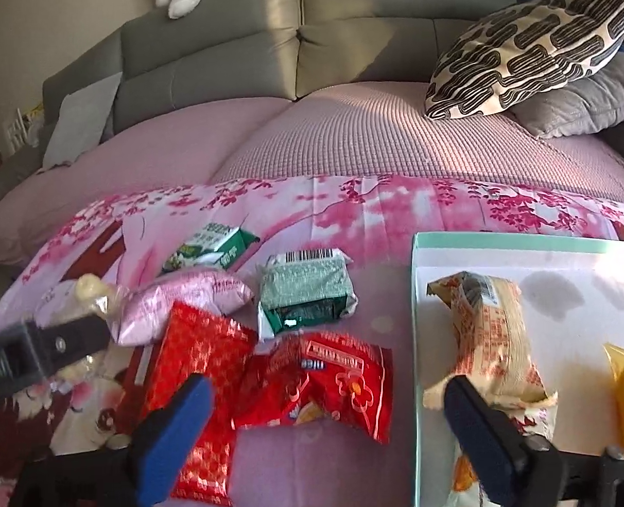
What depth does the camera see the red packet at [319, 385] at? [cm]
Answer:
12.8 centimeters
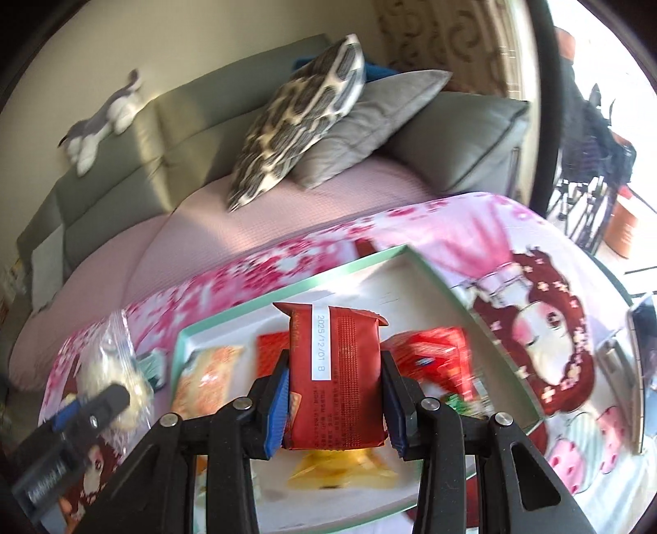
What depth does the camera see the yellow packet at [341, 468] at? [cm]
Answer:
13.5 centimeters
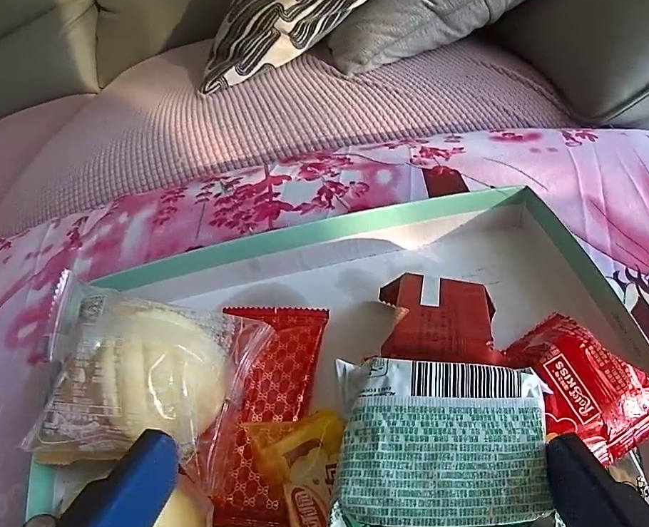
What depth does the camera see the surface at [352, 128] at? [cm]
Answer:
39.8 centimeters
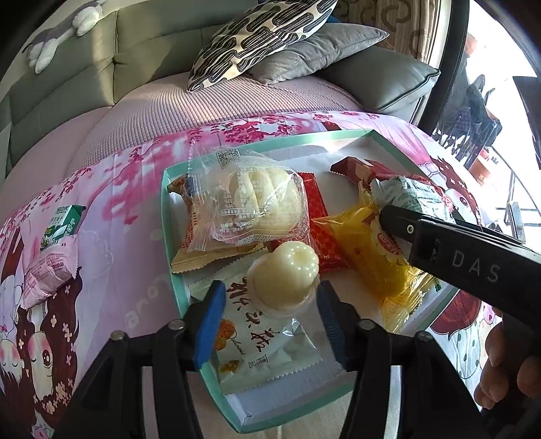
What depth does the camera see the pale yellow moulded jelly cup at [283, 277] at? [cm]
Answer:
10.9 centimeters
